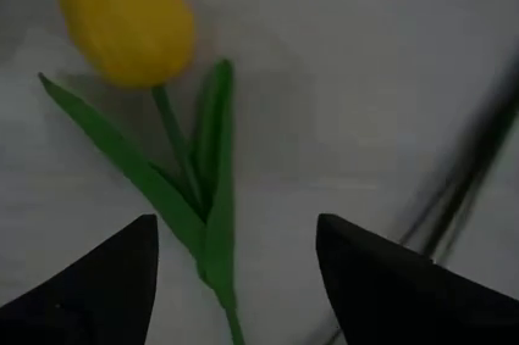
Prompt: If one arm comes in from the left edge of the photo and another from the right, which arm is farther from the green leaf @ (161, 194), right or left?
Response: right

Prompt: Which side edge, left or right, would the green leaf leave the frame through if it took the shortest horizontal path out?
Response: left

